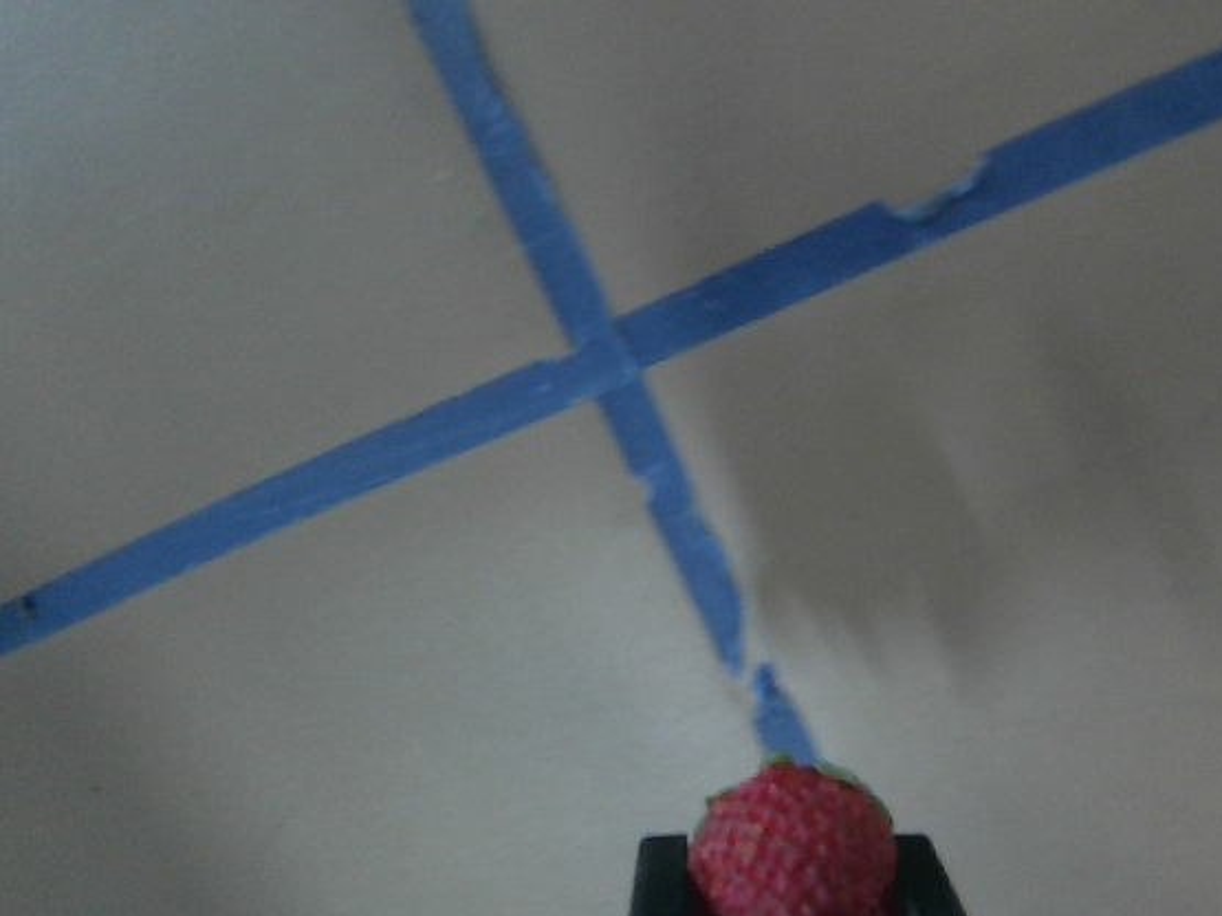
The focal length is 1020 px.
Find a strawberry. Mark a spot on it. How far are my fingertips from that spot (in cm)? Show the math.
Where the fingertips would meet: pixel (785, 900), depth ≈ 16.0 cm
Strawberry: pixel (795, 846), depth ≈ 13.4 cm
Forward = object depth - fingertip depth = 13.4 - 16.0 = -2.6 cm
Right of the fingertips ≈ -0.1 cm
Down from the fingertips ≈ -1.6 cm
Distance = √(forward² + right² + down²) = √((-2.6)² + (-0.1)² + (-1.6)²) = 3.1 cm
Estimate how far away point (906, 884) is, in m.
0.141
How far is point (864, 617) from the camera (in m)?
0.185
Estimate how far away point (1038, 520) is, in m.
0.175
